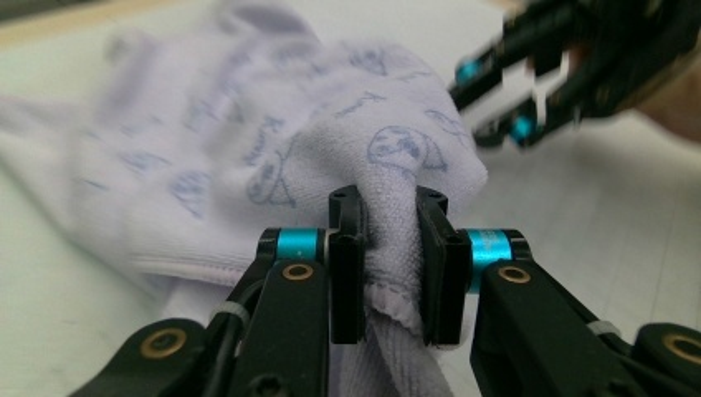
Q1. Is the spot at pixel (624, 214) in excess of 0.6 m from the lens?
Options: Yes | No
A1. No

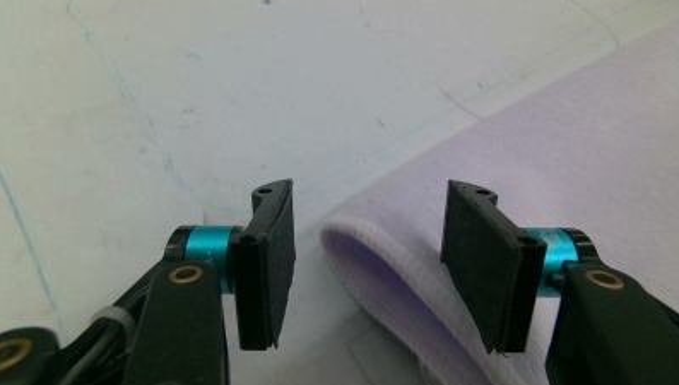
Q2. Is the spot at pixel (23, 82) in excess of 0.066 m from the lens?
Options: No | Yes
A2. Yes

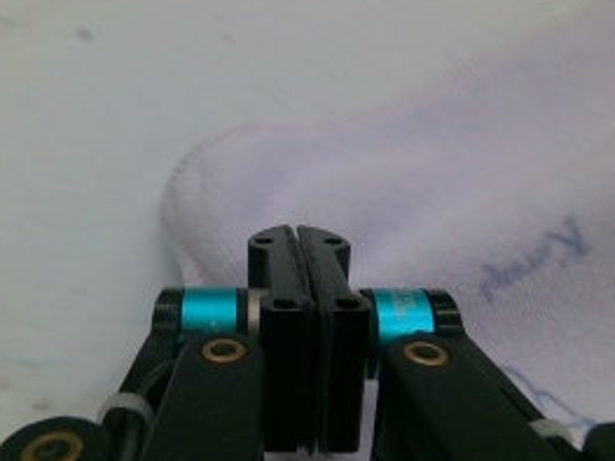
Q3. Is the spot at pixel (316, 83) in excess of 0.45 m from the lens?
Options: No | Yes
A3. No

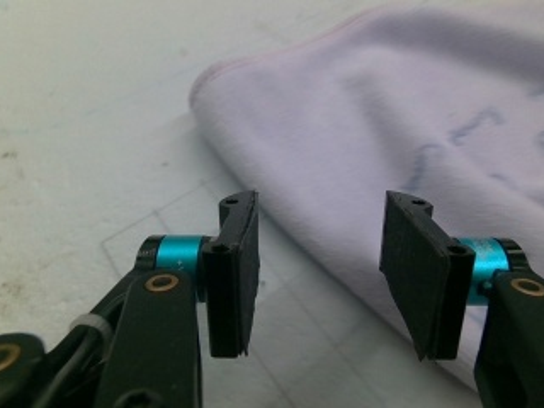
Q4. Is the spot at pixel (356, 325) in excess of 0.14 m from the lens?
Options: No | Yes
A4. No

